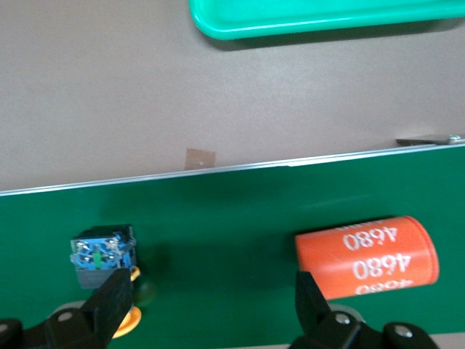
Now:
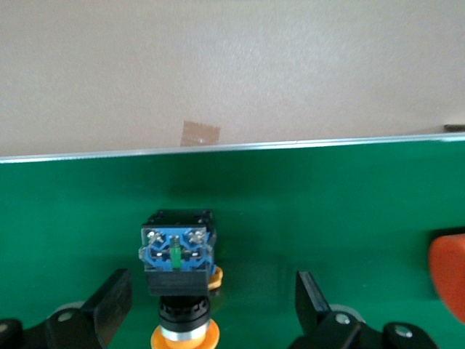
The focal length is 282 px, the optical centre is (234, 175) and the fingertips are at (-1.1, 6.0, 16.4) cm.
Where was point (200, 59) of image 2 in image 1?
[197, 99]
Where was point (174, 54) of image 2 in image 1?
[176, 97]
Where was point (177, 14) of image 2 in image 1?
[177, 67]
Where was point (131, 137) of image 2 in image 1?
[144, 164]
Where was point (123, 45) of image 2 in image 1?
[136, 92]
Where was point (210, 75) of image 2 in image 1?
[205, 111]
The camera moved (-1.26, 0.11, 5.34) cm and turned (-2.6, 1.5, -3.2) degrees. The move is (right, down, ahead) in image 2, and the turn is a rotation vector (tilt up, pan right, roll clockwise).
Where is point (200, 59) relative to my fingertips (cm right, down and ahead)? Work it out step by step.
Same point in image 1: (197, 99)
Lens distortion: small
With the camera's turn undone = (197, 99) rotated by (2.6, -1.5, 3.2) degrees = (194, 83)
Parallax in y = 83 − 59 = 24 px
Pixels from centre = 83 − 175 = -92 px
Depth = (focal length × move down − pixels from centre × move ahead) ÷ parallax = (282 × 0.11 − (-92) × 5.34) ÷ 24 = (31.02 − (-491.28)) ÷ 24 = 522.3 ÷ 24 = 21.8 cm
Right of the camera = (x − centre x) × depth ÷ focal length = (200 − 234) × 21.8 ÷ 282 = -2.6 cm
Down from the camera = (y − centre y) × depth ÷ focal length = (59 − 175) × 21.8 ÷ 282 = -9.0 cm
Offset = (right, down, depth) − fingertips = (-2.6, -9.0, 21.8) − (-1.1, 6.0, 16.4) = (-1.5, -15.0, 5.4) cm
Between the fingers? no
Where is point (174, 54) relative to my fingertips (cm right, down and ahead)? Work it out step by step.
Same point in image 1: (176, 97)
Lens distortion: small
With the camera's turn undone = (176, 97) rotated by (2.6, -1.5, 3.2) degrees = (172, 79)
Parallax in y = 79 − 54 = 25 px
Pixels from centre = 79 − 175 = -96 px
Depth = (focal length × move down − pixels from centre × move ahead) ÷ parallax = (282 × 0.11 − (-96) × 5.34) ÷ 25 = (31.02 − (-512.64)) ÷ 25 = 543.66 ÷ 25 = 21.7 cm
Right of the camera ≈ -4.6 cm
Down from the camera ≈ -9.5 cm
Offset = (right, down, depth) − fingertips = (-4.6, -9.5, 21.7) − (-1.1, 6.0, 16.4) = (-3.5, -15.5, 5.3) cm
Between the fingers? no
